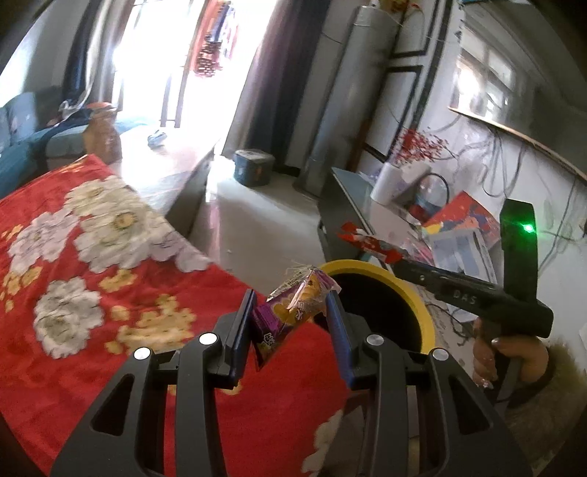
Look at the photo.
Question: Which has the lower depth value, pixel [340, 156] or pixel [221, 237]?
Answer: pixel [221, 237]

Question: Which has the lower depth value, pixel [200, 120] or pixel [272, 420]?
Answer: pixel [272, 420]

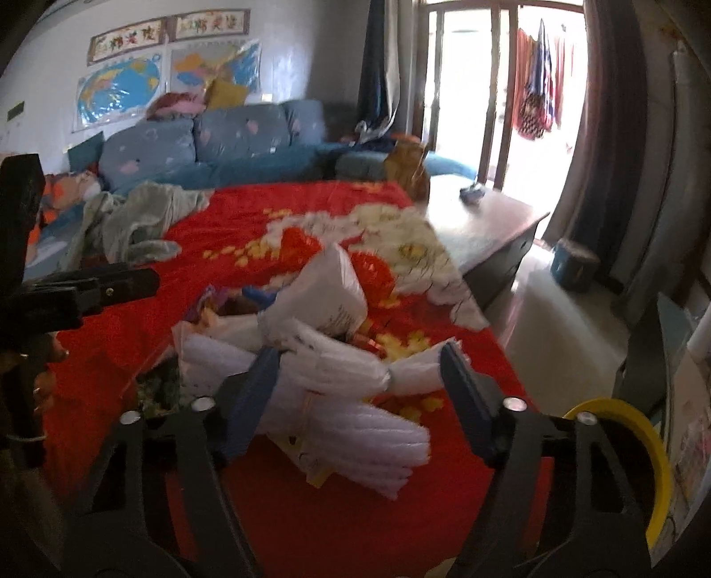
Question: Which has the lower depth value, pixel [146, 340] or pixel [253, 86]?
Answer: pixel [146, 340]

Question: Which has the lower depth value, pixel [422, 283] or pixel [249, 308]?
Answer: pixel [249, 308]

